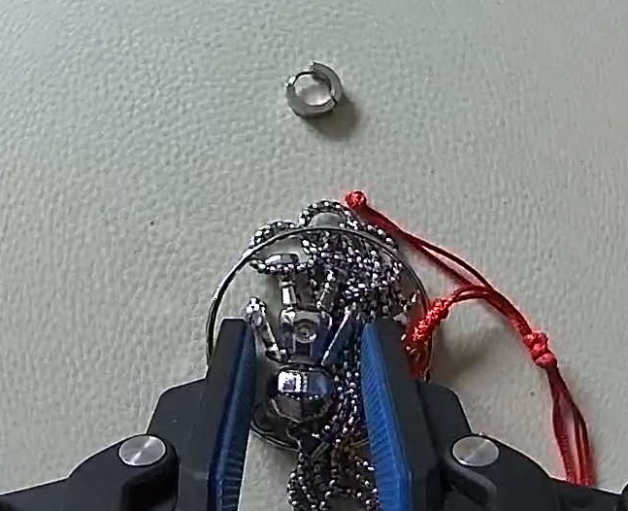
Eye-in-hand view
Prompt: Which is the more faraway one, the spot at pixel (163, 165) or the spot at pixel (392, 357)?
Response: the spot at pixel (163, 165)

Prompt: The spot at pixel (245, 254) is how far from the camera?
Response: ~13.1 cm

Prompt: the depth at the spot at pixel (90, 301)?
Response: ~12.7 cm

Prompt: Estimate the distance between the camera and the spot at pixel (429, 64).
Response: ~14.1 cm

Prompt: How far does the camera sit from the spot at pixel (341, 416)?
Response: ~12.2 cm

Prompt: Range to the spot at pixel (620, 457)?
Response: ~13.0 cm

